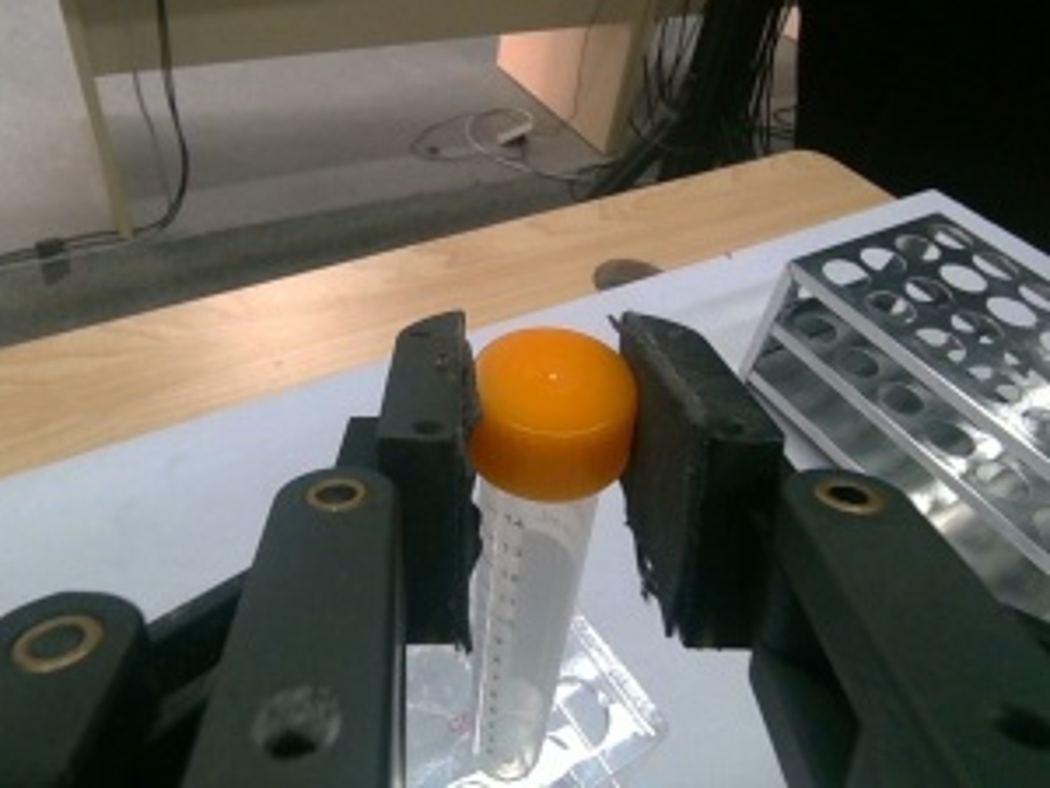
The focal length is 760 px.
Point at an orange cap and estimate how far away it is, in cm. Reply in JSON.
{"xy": [554, 383], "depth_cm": 8.9}
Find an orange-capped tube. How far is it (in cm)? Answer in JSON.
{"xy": [551, 439], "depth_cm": 8.5}
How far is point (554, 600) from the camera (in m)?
0.107
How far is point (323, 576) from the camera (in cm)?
6.1
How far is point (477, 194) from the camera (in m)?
1.725
